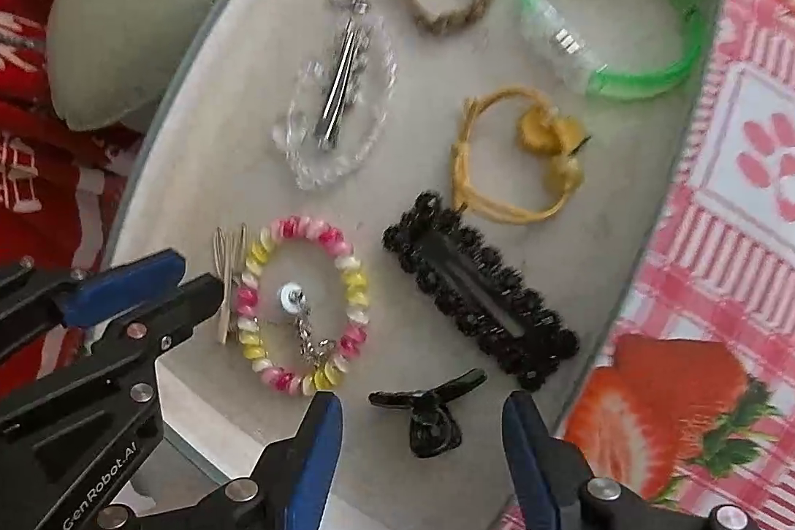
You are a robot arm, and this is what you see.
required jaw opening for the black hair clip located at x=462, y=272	27 millimeters
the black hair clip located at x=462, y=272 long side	79 millimeters
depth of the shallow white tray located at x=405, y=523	173 millimeters
